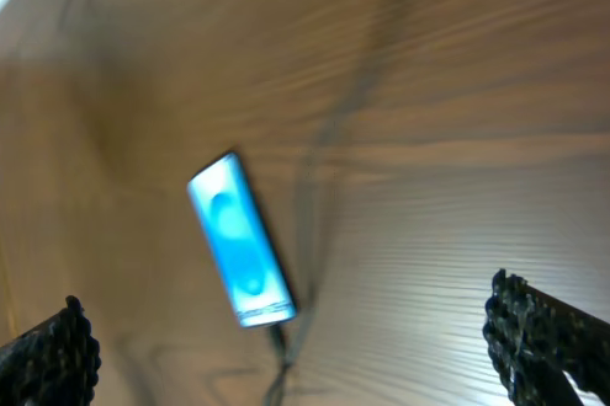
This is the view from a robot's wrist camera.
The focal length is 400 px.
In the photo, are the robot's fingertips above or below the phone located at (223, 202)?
below

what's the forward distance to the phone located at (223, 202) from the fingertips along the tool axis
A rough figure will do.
roughly 10 inches

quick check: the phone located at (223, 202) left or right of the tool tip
left

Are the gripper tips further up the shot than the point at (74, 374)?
yes

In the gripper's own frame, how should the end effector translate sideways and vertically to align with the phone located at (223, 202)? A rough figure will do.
2 inches to the left / 4 inches down

